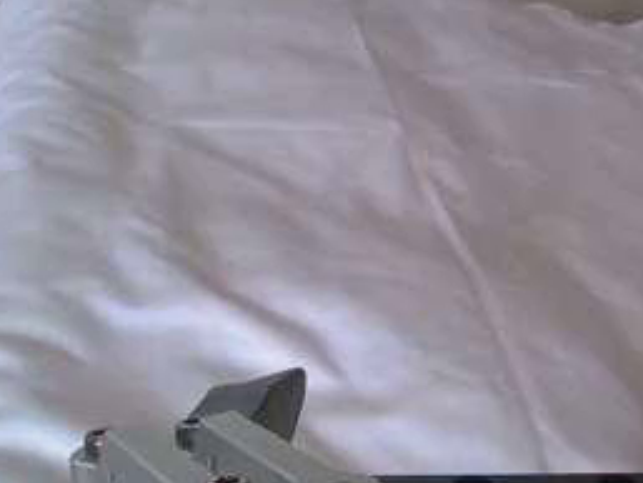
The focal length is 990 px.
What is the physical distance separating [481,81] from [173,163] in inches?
17.09

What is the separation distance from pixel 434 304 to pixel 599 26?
1.162 m

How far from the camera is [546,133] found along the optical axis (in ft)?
3.001

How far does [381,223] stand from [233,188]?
0.100 meters

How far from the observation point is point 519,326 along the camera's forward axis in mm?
559

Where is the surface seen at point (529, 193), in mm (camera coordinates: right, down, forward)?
(166, -38, 773)

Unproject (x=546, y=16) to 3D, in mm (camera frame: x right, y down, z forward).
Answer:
(359, -360, 1525)

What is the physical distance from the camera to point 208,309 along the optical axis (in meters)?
0.523

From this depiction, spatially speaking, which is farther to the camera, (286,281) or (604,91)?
(604,91)

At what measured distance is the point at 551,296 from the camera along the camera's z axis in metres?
0.612

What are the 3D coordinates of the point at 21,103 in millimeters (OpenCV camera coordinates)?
(-212, -100, 739)

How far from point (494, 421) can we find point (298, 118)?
37.6 cm

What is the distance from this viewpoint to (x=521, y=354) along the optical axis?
532mm

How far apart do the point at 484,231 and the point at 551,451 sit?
0.232 meters

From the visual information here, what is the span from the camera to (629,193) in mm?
831

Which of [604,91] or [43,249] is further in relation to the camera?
[604,91]

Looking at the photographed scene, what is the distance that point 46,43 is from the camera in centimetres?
85.8

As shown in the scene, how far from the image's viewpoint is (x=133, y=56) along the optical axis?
2.850 ft

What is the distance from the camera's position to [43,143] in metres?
0.670
